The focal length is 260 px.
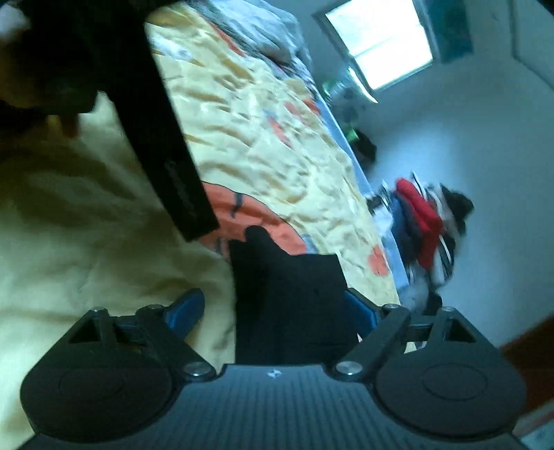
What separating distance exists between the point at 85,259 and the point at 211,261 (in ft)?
0.269

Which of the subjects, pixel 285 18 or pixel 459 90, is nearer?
pixel 285 18

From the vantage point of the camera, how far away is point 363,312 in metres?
0.109

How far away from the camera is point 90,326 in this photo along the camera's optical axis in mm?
71

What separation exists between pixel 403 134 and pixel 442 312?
10.415 ft

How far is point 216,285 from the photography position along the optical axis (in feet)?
0.520

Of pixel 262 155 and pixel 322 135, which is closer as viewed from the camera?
pixel 262 155

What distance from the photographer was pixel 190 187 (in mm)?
101

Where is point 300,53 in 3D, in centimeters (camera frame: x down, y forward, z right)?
(-92.1, 107.8, 12.2)

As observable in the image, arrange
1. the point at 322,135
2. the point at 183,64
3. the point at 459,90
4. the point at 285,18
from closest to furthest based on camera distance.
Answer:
1. the point at 183,64
2. the point at 322,135
3. the point at 285,18
4. the point at 459,90

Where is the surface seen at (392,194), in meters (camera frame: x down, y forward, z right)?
(-0.345, 1.964, 0.947)

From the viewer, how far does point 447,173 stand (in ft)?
7.541

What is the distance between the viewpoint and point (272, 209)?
0.265 m

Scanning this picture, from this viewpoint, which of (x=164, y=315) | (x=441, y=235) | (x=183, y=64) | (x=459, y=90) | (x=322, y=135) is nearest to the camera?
(x=164, y=315)

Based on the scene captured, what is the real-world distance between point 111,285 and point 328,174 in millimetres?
506

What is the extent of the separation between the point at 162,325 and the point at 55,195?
88 millimetres

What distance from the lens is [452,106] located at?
2338 millimetres

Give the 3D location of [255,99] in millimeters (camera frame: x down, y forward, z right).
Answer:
(-224, 386, -35)

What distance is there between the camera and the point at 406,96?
8.083 ft

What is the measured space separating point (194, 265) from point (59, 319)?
87 millimetres

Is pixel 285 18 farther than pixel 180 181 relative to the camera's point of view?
Yes

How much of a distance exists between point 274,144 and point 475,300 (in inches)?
102.65

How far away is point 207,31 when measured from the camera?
0.367 meters
